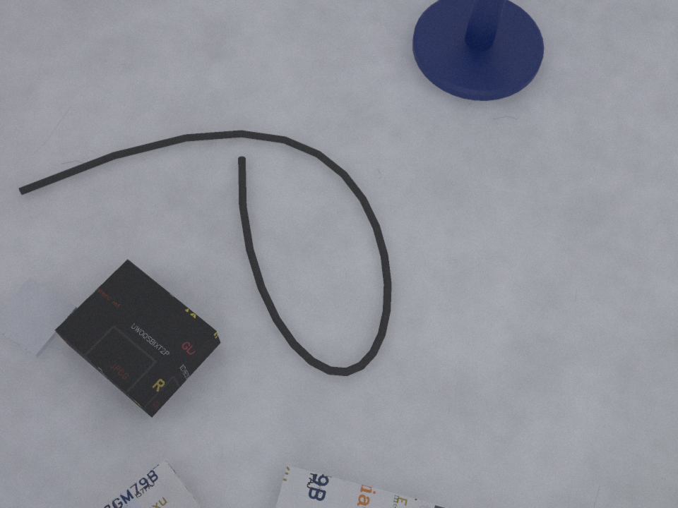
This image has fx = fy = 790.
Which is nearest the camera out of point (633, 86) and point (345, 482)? point (345, 482)
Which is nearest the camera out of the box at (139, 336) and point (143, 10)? box at (139, 336)
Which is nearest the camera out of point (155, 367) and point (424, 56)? point (155, 367)
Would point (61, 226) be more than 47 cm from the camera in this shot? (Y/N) Y
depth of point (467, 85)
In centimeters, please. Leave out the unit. 71.0
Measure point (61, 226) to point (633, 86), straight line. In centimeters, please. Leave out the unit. 52.6
